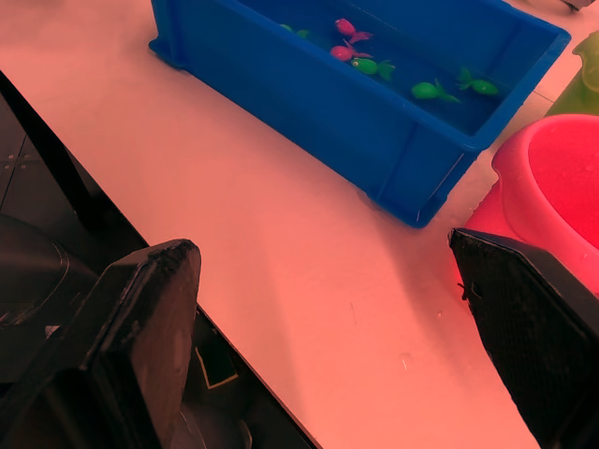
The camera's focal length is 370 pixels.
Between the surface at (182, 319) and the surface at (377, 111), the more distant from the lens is the surface at (377, 111).
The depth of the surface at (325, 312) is 0.224 m.
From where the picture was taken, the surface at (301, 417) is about 0.192 m away.
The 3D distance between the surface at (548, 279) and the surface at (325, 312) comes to 0.167 m.
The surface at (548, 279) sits 0.065 m from the camera.
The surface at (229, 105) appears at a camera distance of 0.314 m.
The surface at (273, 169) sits 0.279 m from the camera.
